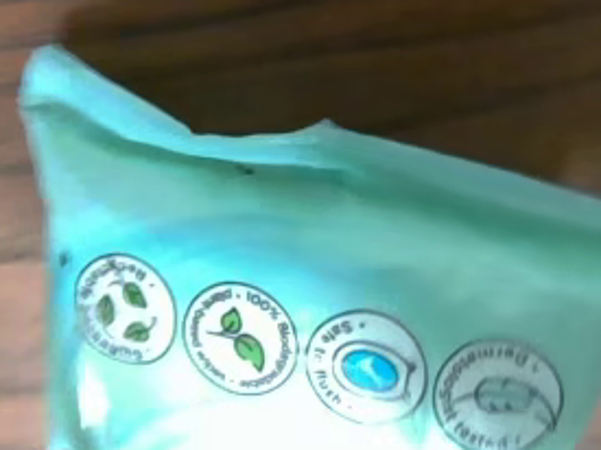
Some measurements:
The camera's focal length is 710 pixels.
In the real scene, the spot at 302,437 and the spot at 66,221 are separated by 44 millimetres, point to point.
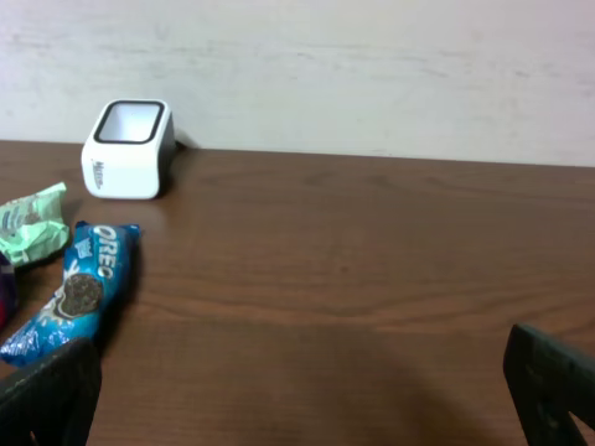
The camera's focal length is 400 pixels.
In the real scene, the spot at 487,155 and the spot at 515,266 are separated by 256 millimetres, point to point.
